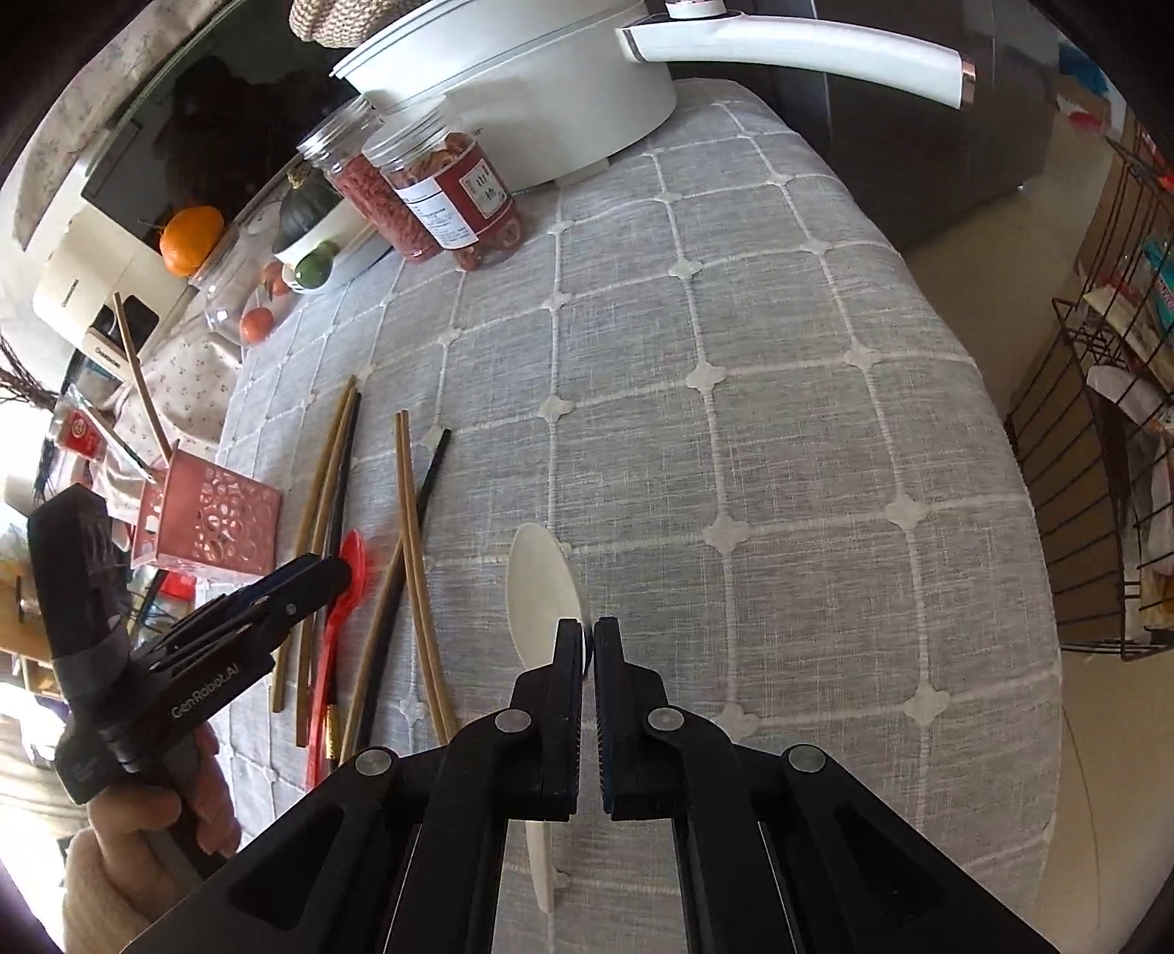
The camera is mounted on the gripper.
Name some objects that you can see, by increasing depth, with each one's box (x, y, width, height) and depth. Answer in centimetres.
- wooden chopstick: [395, 410, 64, 335], 17.5 cm
- glass jar: [363, 98, 160, 173], 18.6 cm
- wooden chopstick: [339, 429, 112, 333], 19.4 cm
- black chopstick: [354, 429, 97, 323], 20.6 cm
- wooden chopstick: [295, 387, 62, 361], 22.3 cm
- black chopstick: [322, 390, 40, 383], 23.7 cm
- green lime: [294, 247, 39, 43], 25.8 cm
- clear plastic container: [190, 216, 106, 130], 35.9 cm

